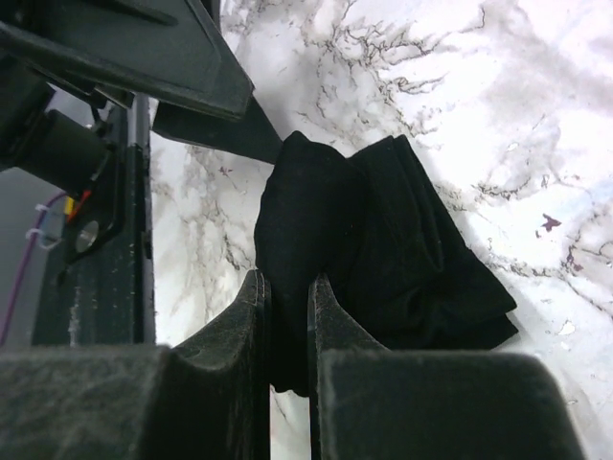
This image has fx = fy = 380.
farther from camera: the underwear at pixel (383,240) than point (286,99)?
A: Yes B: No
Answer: B
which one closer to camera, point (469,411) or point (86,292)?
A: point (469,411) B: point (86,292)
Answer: A
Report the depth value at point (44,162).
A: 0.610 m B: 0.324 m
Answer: B
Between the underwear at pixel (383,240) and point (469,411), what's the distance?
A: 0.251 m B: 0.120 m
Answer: B
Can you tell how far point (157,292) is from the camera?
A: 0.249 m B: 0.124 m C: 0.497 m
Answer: A
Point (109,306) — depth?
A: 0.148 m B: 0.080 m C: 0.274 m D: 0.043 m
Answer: C
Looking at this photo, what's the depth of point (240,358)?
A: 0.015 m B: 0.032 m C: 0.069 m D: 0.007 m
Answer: C
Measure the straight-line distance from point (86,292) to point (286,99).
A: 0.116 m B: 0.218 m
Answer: B
